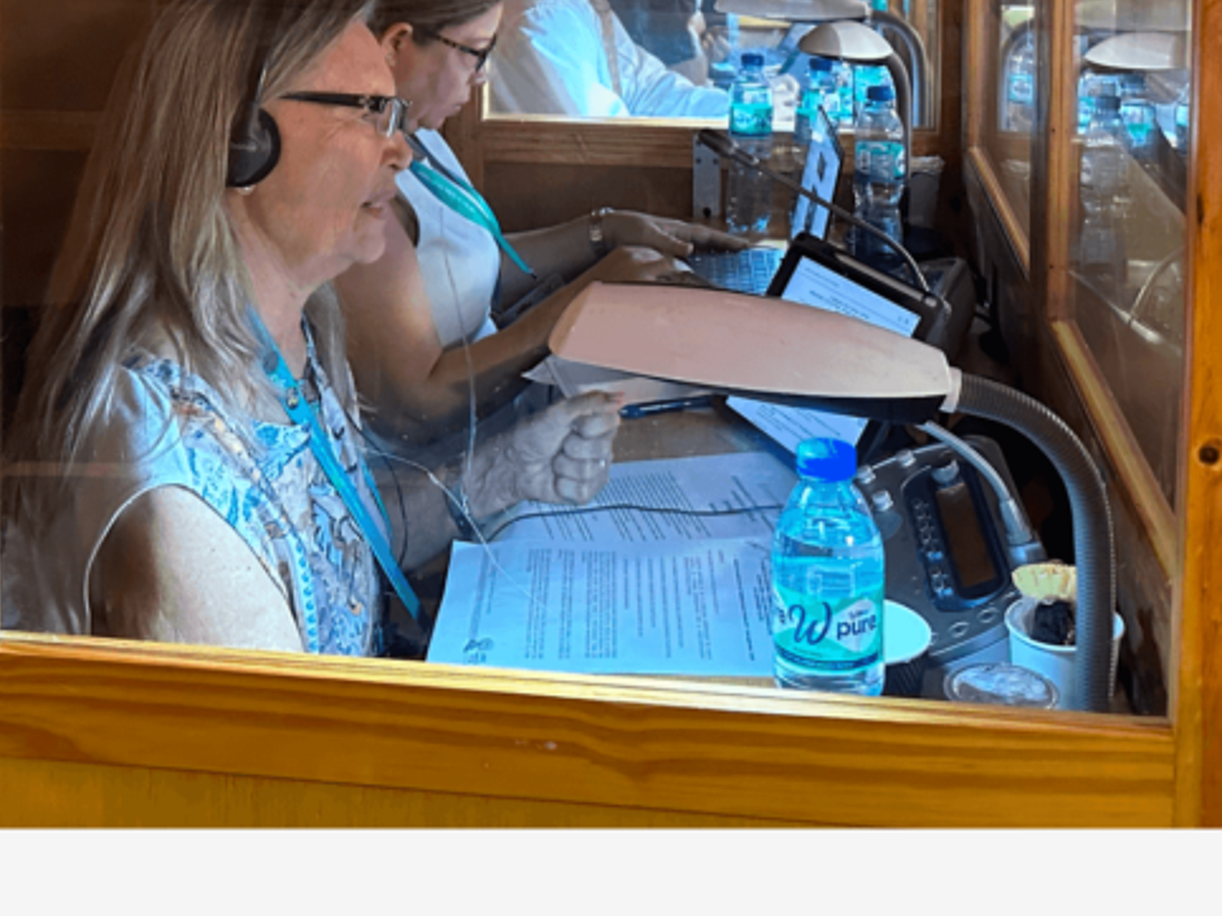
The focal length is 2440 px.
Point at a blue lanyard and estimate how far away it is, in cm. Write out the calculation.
Location: (332, 466)
Edge pixels: (251, 312), (418, 618)
Size in pixels = sqrt((418 - 251)**2 + (618 - 312)**2) = 349 px
Physical size ~ 28.3 cm
Distance from the camera = focal length * physical size / size in pixels = 2440 * 28.3 / 349 = 197.9 cm
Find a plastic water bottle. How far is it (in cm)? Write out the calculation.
Location: (828, 578)
Edge pixels: (823, 439), (831, 692)
Size in pixels = sqrt((831 - 823)**2 + (692 - 439)**2) = 253 px
Physical size ~ 19.3 cm
Distance from the camera = focal length * physical size / size in pixels = 2440 * 19.3 / 253 = 186.1 cm
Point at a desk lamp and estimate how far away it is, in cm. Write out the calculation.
Location: (846, 388)
Edge pixels: (593, 284), (1111, 537)
Size in pixels = sqrt((1111 - 593)**2 + (537 - 284)**2) = 576 px
Physical size ~ 39.7 cm
Distance from the camera = focal length * physical size / size in pixels = 2440 * 39.7 / 576 = 168.2 cm
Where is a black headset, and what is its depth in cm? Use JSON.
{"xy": [256, 130], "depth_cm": 190.0}
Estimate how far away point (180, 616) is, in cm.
188.8
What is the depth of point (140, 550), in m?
1.90
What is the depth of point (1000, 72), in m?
2.61
